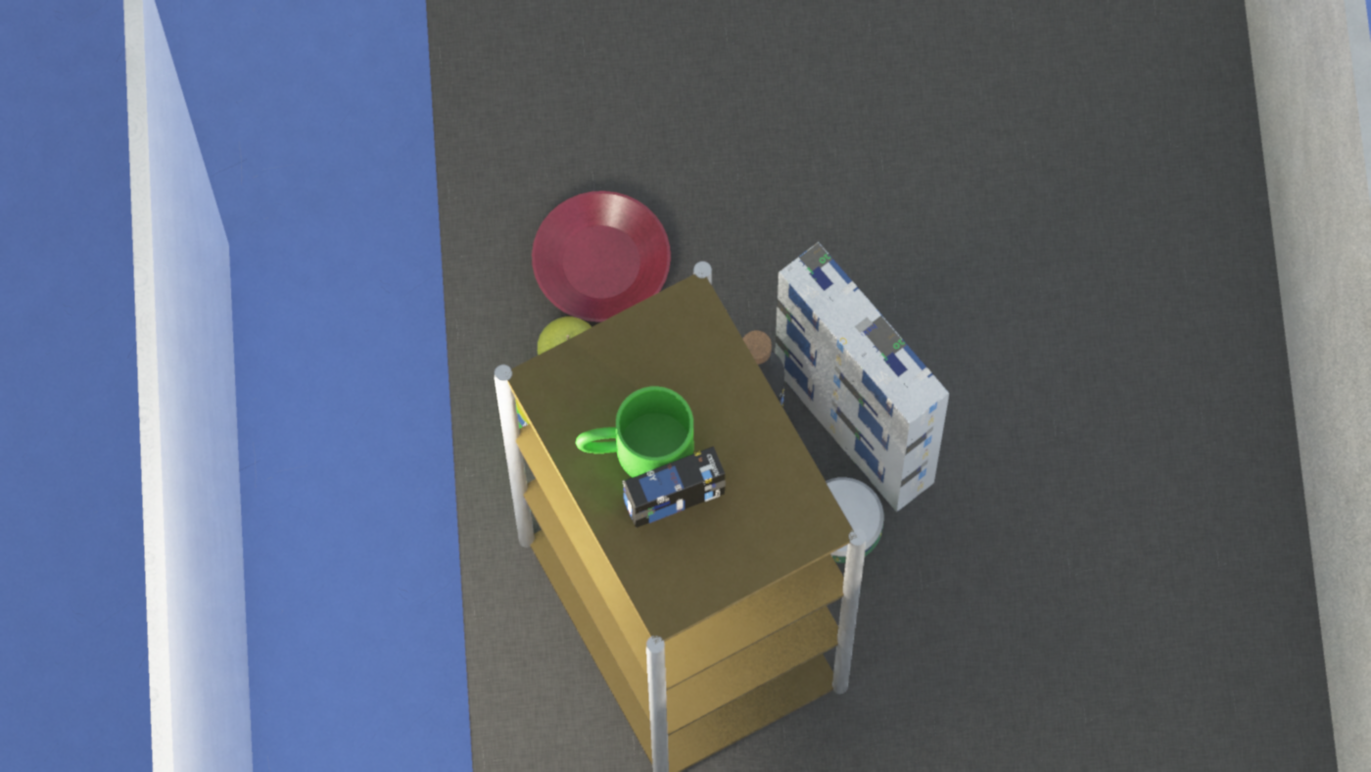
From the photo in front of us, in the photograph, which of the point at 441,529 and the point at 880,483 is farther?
the point at 441,529

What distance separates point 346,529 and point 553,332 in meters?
0.905

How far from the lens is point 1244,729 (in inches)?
180.17

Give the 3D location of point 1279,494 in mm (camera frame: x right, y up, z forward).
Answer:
(622, -113, 4653)

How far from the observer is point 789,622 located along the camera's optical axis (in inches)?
166.16

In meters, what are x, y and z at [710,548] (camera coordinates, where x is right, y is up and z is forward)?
(0.023, -0.148, 4.050)

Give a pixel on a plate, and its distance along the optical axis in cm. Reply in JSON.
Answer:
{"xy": [600, 255], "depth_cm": 473.3}

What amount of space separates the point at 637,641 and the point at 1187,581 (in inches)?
27.60

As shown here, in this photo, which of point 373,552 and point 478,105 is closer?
point 478,105

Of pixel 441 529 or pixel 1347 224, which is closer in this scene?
pixel 1347 224

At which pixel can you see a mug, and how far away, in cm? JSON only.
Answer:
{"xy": [646, 431], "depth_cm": 408.0}

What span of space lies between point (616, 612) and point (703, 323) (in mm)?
305

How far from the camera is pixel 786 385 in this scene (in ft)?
15.393

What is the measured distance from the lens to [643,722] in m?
4.573

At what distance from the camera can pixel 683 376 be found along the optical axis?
4.100 metres

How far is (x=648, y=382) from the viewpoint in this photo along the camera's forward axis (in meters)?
4.099

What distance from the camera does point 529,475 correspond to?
183.57 inches

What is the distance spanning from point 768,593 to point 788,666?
0.189 metres

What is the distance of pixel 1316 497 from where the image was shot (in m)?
4.575
